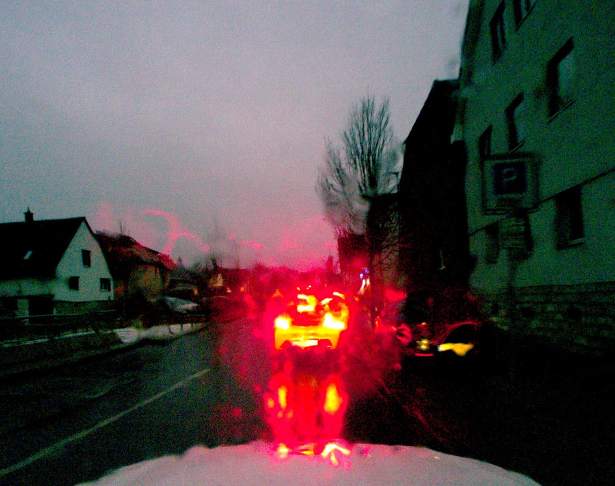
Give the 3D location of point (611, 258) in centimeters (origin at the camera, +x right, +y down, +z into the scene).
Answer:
(538, 29, 718)

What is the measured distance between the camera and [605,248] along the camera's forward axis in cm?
735

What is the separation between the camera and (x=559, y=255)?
8790 mm

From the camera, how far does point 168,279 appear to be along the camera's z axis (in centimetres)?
6448

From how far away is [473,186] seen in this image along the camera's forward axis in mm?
6458

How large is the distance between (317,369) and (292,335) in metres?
0.99

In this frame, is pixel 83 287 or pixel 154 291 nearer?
pixel 83 287

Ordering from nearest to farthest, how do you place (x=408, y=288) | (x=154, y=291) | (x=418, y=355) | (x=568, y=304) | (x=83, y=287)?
(x=418, y=355)
(x=568, y=304)
(x=408, y=288)
(x=83, y=287)
(x=154, y=291)

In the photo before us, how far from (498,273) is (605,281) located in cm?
453

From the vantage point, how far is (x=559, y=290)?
870cm

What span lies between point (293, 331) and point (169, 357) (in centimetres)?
364

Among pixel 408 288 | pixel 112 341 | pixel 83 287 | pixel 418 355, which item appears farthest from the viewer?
pixel 83 287

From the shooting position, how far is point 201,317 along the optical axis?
21745mm

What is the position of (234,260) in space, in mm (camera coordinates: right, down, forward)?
(-6873, 1635, 35903)

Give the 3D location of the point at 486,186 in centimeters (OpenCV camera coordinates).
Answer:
(277, -84, 637)

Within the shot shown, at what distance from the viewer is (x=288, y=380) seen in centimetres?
909

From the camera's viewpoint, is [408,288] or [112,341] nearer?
[112,341]

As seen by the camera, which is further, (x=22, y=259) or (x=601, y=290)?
(x=22, y=259)

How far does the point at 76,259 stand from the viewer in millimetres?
34693

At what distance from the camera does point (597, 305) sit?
24.6 feet

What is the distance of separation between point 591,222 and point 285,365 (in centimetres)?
688

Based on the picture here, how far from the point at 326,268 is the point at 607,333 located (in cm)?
3502

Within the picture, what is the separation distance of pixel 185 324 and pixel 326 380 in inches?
577
